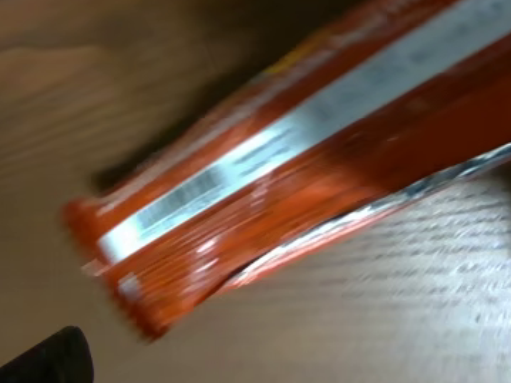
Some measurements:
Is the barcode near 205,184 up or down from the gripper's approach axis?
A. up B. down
A
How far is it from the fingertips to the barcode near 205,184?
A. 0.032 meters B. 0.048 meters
B
